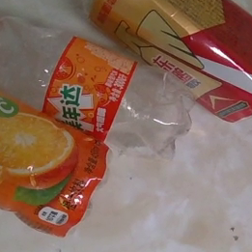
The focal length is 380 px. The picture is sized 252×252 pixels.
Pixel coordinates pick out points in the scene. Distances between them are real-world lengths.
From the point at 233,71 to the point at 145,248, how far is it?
139 millimetres

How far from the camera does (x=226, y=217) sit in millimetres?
297

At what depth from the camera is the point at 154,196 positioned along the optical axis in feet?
0.923

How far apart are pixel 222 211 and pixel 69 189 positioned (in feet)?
0.484

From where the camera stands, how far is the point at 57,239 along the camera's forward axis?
25.2 centimetres

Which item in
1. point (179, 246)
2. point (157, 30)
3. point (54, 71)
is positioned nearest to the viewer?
point (54, 71)

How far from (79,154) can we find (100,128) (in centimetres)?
3.1

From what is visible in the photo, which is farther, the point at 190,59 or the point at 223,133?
the point at 223,133

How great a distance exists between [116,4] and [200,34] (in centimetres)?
5.6

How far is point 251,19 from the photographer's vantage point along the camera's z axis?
10.50 inches

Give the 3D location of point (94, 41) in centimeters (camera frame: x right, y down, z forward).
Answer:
(-2.2, -6.2, 29.3)

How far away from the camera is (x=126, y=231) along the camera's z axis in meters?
0.268

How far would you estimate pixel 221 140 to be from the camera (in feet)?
1.022

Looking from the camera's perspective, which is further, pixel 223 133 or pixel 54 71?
pixel 223 133

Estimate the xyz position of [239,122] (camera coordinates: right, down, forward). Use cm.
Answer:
(9.8, -0.4, 32.2)

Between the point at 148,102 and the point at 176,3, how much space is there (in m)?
0.068

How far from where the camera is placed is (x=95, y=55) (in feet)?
0.766

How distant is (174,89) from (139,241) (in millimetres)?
111

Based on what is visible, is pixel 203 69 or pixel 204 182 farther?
pixel 204 182

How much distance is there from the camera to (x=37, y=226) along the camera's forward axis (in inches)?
8.42

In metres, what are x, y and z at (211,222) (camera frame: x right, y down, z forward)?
(0.068, 0.077, 0.292)

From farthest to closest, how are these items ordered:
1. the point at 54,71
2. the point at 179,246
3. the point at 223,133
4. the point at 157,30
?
the point at 223,133
the point at 179,246
the point at 157,30
the point at 54,71

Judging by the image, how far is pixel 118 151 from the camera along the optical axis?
0.922ft
